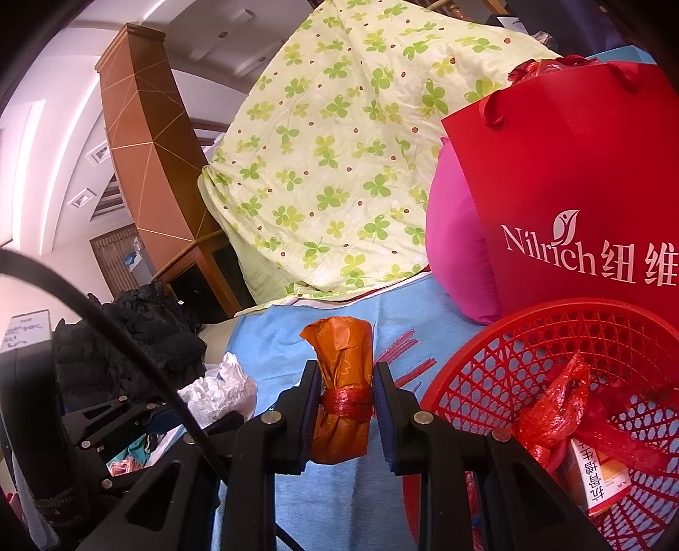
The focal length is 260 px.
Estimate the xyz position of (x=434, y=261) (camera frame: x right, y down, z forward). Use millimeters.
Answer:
(195, -81, 539)

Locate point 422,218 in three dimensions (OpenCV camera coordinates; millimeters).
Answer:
(271, -282, 852)

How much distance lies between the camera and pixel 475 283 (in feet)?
1.244

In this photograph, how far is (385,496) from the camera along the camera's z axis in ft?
0.719

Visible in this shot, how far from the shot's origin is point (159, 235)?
3.278ft

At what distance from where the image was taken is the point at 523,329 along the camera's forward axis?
0.607ft

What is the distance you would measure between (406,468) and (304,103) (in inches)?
45.85

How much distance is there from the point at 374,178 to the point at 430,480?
98.2cm

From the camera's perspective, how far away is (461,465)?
0.174ft

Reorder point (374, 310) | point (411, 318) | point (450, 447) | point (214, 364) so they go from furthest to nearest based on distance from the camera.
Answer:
1. point (214, 364)
2. point (374, 310)
3. point (411, 318)
4. point (450, 447)

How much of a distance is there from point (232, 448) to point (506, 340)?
0.212 metres

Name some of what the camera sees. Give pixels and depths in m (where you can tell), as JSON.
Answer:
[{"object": "orange wrapped roll", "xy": [342, 373], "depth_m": 0.117}, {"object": "red mesh basket", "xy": [531, 339]}, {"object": "tissue", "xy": [221, 390], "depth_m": 0.150}, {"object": "red plastic bag", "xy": [560, 403]}, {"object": "small carton", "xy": [599, 479]}]

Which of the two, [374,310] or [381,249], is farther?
[381,249]

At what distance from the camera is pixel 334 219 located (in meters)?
0.976

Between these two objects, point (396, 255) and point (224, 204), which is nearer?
point (396, 255)

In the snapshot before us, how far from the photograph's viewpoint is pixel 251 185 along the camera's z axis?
1010 millimetres

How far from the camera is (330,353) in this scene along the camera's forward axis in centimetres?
12.5

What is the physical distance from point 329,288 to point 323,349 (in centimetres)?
77.9
